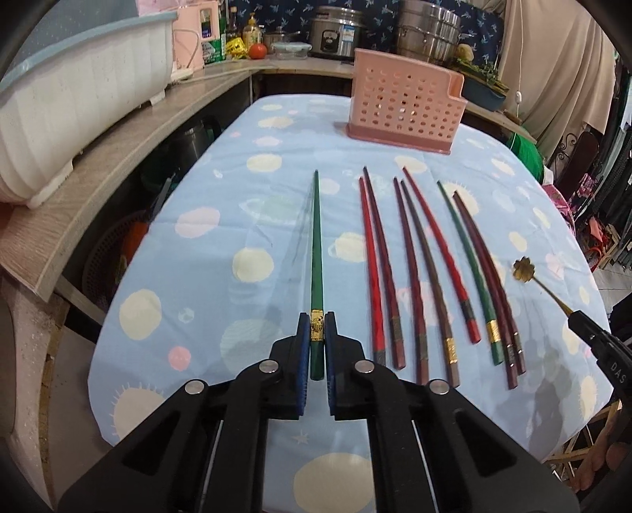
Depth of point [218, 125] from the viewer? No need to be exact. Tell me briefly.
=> Around 60 cm.
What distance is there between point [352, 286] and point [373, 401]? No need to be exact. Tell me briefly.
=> The distance is about 13 cm.
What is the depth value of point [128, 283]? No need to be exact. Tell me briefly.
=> Roughly 17 cm.
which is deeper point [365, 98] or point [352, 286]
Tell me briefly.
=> Point [365, 98].
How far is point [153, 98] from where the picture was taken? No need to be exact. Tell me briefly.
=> Depth: 30 cm.
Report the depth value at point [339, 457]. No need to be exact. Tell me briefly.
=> The depth is 11 cm.
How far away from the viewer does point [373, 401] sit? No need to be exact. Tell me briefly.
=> Its depth is about 6 cm.
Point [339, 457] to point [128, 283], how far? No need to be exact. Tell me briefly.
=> Straight line: 22 cm.
